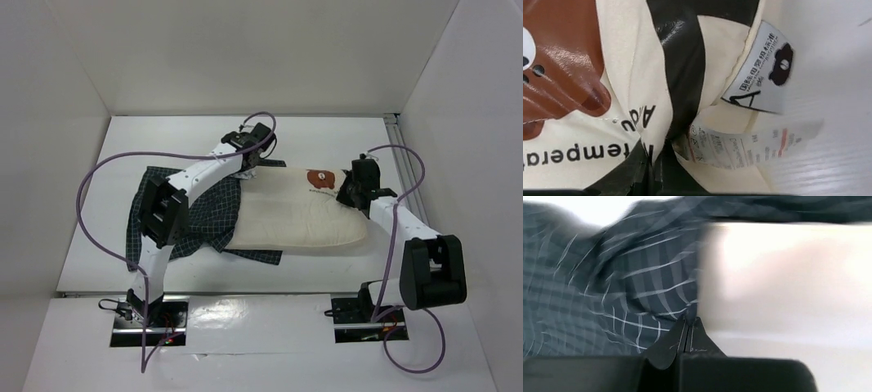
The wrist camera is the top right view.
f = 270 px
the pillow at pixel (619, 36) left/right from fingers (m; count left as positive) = 0.019
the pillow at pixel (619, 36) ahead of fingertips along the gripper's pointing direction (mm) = 38
